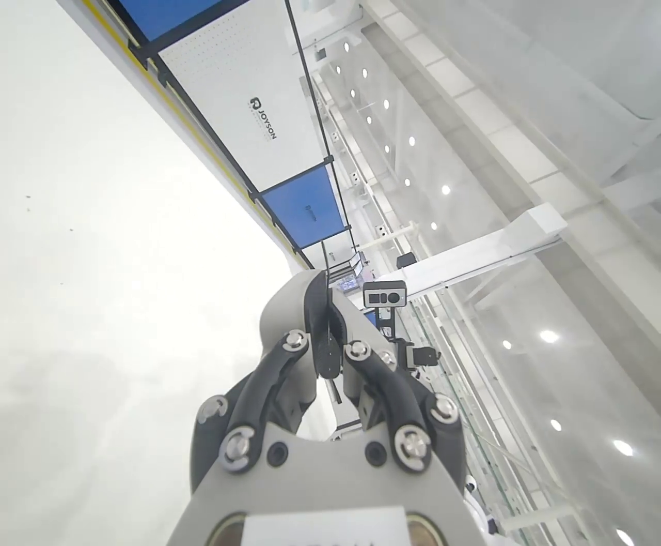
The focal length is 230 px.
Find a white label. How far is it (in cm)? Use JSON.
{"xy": [363, 526], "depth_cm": 4.5}
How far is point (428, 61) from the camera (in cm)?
399.3
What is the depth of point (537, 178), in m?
3.250
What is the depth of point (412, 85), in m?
4.633
